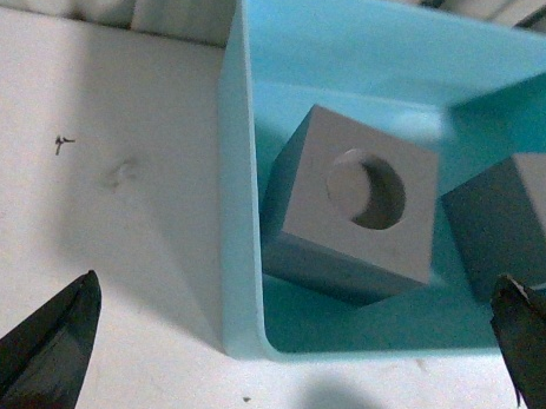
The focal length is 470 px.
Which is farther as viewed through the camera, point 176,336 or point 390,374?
point 390,374

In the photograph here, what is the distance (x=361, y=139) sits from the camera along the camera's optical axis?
0.293 metres

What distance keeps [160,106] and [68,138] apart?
72mm

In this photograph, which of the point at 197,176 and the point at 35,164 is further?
the point at 197,176

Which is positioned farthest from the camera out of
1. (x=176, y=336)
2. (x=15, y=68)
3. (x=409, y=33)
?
(x=409, y=33)

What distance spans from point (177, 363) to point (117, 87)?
8.00 inches

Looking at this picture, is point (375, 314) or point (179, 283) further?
point (375, 314)

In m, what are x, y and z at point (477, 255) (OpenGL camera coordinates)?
(0.156, -0.038, -0.373)

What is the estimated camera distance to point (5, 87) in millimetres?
318

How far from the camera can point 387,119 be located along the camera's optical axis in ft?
1.385

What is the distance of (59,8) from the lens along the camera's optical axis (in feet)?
1.129

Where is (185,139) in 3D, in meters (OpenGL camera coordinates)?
(-0.066, 0.049, -0.349)

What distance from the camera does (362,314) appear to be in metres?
0.344

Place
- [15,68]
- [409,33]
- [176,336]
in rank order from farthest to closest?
[409,33] → [15,68] → [176,336]

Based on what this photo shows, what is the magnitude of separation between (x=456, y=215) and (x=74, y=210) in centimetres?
29.1

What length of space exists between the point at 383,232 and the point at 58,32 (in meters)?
0.283

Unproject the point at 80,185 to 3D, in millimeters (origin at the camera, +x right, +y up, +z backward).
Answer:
(-130, 13, -311)

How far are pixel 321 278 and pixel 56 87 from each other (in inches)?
9.15

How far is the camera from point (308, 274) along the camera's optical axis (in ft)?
0.993

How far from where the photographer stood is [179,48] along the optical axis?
37.7 centimetres

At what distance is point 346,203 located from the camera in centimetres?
27.7

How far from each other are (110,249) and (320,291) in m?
0.144

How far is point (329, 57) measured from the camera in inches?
14.55
